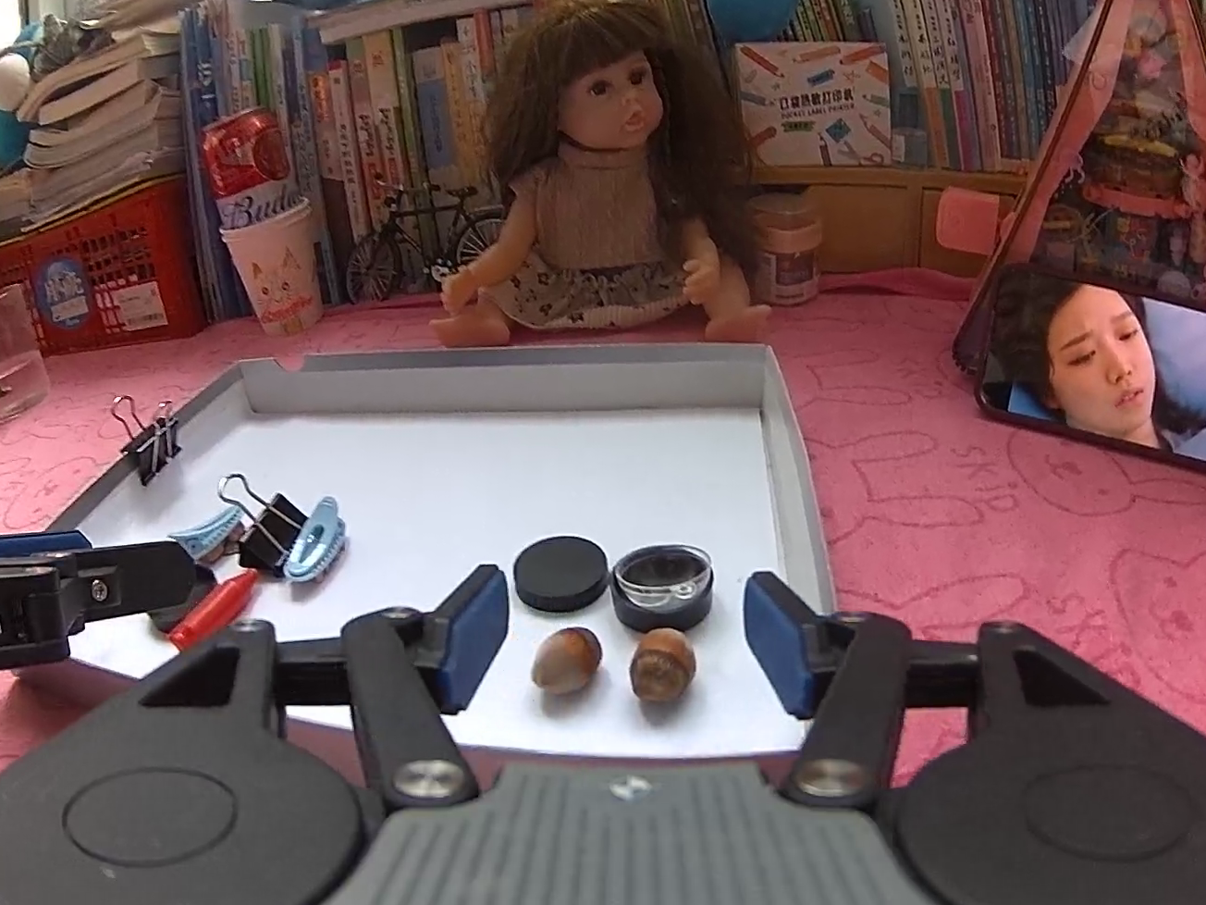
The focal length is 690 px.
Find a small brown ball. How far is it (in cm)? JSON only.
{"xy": [664, 663], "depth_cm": 18.5}
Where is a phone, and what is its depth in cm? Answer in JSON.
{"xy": [1101, 363], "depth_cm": 28.8}
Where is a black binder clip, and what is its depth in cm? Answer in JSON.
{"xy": [150, 446], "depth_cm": 27.8}
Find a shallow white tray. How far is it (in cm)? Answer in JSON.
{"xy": [448, 458], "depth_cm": 31.6}
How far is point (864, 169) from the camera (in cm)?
48.4
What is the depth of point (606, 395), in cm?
34.6
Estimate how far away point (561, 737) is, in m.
0.181
